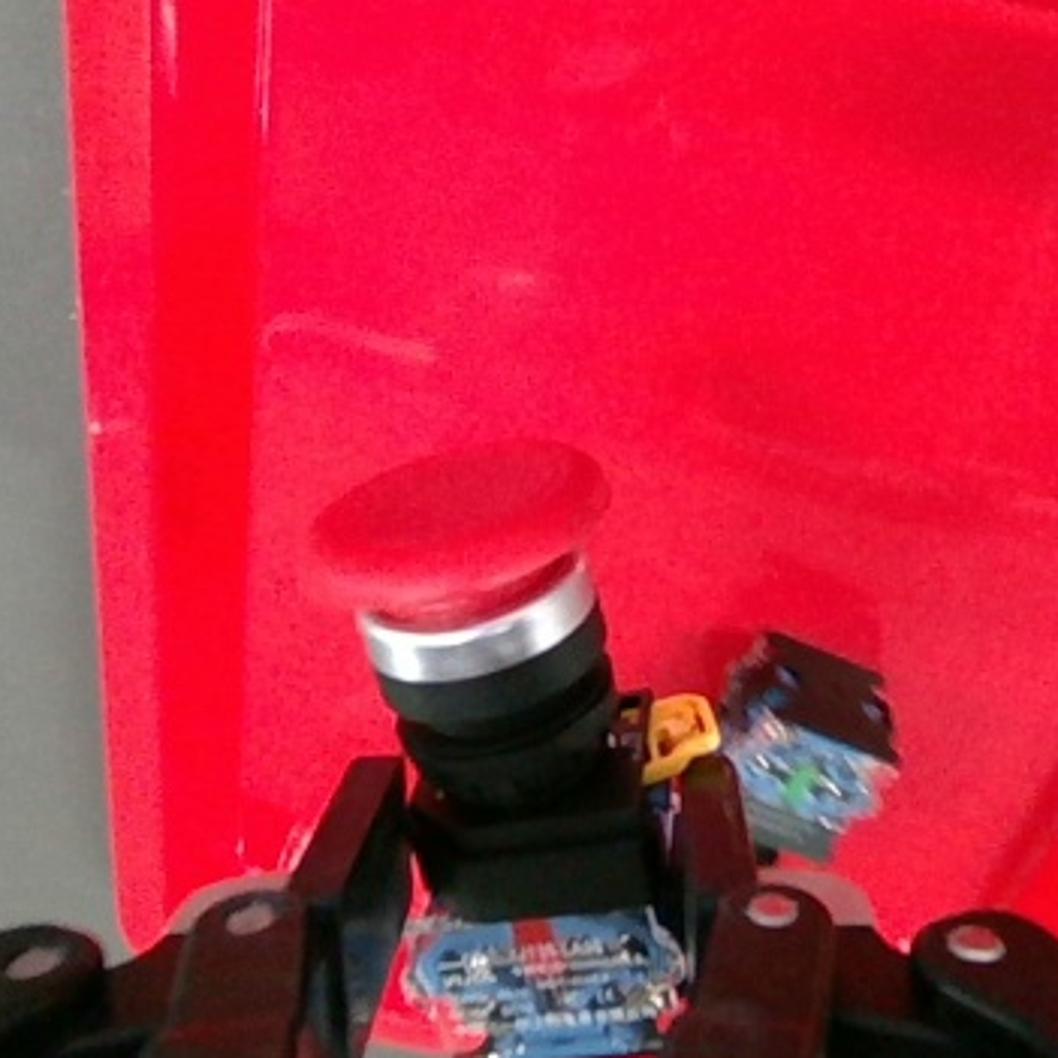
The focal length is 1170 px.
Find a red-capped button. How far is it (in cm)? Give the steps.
Pixel: (450, 538)
Edge pixels: (314, 574), (606, 500)
Size in the image = sqrt((606 - 314)**2 + (574 - 500)**2) = 301 px
Actual size ~ 3.6 cm
Distance = focal length * actual size / size in the image = 1170 * 3.6 / 301 = 14.0 cm
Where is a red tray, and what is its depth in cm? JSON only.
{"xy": [1035, 266], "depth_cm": 22.4}
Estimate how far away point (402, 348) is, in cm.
24.5
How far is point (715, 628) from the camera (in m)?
0.28
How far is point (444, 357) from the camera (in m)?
0.24
